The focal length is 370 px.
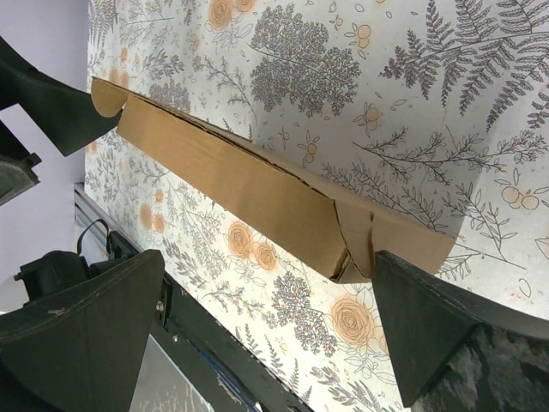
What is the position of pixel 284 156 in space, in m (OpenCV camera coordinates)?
(0.009, -0.045, 0.339)

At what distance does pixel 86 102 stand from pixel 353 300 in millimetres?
253

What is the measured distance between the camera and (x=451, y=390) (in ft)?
0.277

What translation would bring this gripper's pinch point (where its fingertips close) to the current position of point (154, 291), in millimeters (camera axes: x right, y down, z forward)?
(-41, 12, -12)

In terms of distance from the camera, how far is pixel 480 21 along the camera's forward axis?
21.8 cm

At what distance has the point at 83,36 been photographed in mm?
672

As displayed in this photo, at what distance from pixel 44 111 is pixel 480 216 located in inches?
12.32

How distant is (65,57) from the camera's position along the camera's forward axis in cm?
66.6

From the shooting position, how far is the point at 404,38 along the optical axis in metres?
0.250

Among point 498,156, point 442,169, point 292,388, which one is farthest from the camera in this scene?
point 292,388

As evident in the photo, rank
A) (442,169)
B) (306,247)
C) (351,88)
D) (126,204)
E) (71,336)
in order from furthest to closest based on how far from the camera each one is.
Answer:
(126,204)
(351,88)
(442,169)
(306,247)
(71,336)

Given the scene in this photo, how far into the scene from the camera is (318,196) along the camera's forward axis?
14.1cm

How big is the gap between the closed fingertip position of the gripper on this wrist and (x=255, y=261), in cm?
23.7

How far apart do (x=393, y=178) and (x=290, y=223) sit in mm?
141

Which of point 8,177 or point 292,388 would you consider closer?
point 8,177

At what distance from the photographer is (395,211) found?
0.267 metres

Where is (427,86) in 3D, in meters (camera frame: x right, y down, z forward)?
(0.100, -0.078, 0.243)

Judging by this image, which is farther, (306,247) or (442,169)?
(442,169)

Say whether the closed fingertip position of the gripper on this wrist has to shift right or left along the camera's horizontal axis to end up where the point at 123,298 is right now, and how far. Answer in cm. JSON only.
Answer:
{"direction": "left", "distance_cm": 4.1}

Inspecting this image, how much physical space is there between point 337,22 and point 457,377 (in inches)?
10.66

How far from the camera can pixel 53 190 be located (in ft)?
2.425

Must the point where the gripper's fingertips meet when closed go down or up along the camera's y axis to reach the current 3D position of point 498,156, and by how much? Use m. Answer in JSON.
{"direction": "up", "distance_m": 0.049}

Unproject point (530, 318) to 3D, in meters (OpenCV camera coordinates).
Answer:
(0.055, 0.024, 0.080)

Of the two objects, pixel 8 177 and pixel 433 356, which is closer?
pixel 433 356

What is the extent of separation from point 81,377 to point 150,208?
0.472 metres

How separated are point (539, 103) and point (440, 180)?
0.220 feet

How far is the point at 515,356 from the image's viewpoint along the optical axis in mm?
62
